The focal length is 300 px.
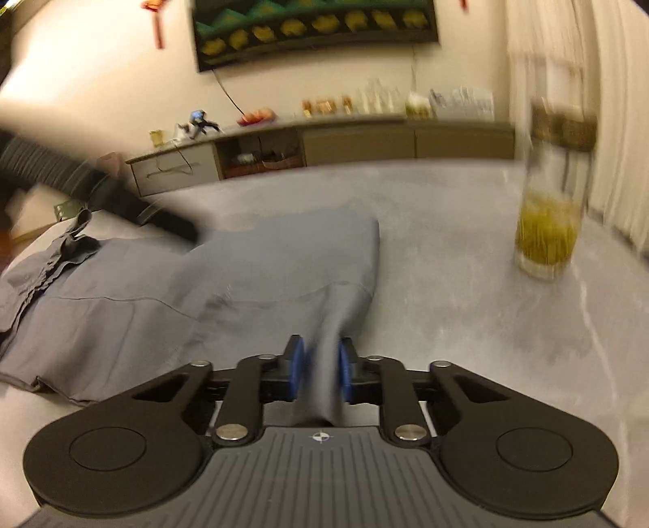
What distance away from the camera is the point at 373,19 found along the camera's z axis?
116.7 cm

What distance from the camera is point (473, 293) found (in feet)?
0.72

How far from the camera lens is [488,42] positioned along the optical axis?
1.18 metres

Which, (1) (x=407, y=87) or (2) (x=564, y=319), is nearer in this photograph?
(2) (x=564, y=319)

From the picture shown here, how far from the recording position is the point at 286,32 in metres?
1.24

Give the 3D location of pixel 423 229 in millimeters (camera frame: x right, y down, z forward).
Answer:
(108, -47, 316)

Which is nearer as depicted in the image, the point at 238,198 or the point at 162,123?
the point at 238,198

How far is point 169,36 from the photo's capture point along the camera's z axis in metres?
1.28

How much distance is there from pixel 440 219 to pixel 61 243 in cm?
55.2

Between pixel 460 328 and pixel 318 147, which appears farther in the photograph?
pixel 318 147

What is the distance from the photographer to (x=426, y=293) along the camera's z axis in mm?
228

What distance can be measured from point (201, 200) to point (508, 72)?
1.86 m

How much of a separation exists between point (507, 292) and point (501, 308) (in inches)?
0.91

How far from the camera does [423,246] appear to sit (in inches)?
11.36

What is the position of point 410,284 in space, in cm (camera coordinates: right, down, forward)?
(7.1, 1.0, 24.0)

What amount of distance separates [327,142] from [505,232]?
1256mm

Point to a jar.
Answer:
(552,211)

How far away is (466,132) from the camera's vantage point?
1267 millimetres
